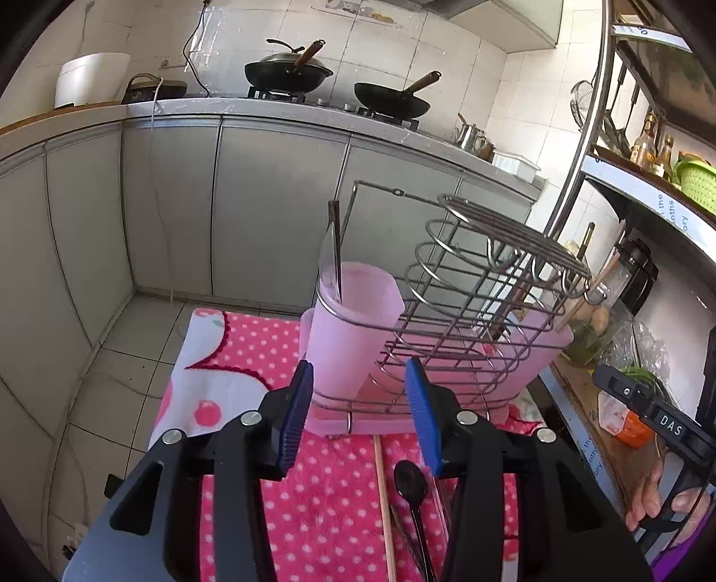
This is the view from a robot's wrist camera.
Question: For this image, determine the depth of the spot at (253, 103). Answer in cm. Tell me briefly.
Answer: The spot at (253, 103) appears at a camera distance of 60.1 cm.

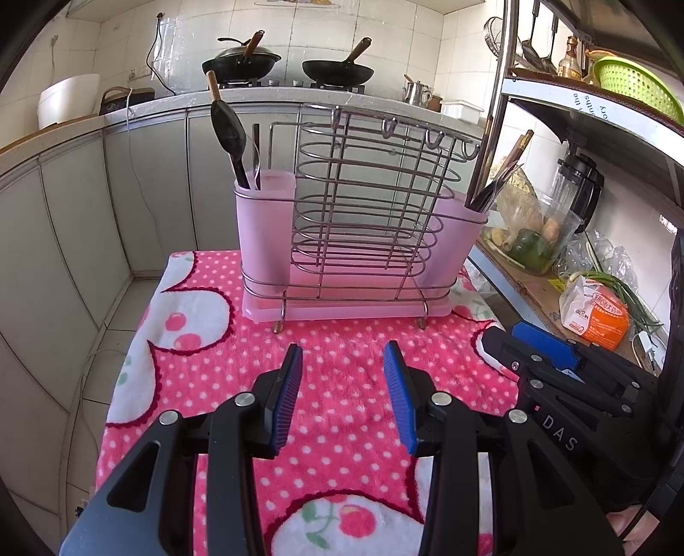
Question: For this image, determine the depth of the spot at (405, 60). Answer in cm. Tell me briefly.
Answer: The spot at (405, 60) appears at a camera distance of 106.6 cm.

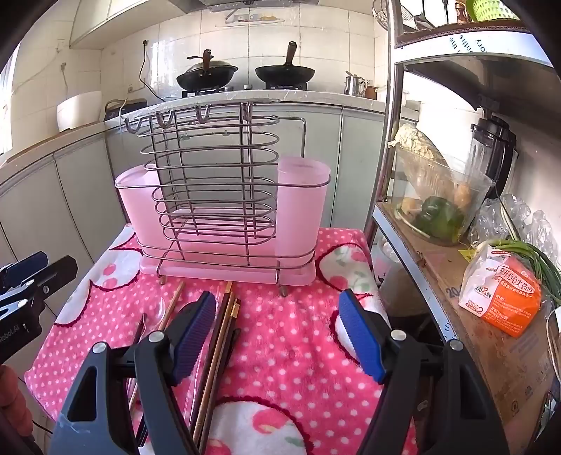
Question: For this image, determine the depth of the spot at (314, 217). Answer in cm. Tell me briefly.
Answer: The spot at (314, 217) appears at a camera distance of 24.3 cm.

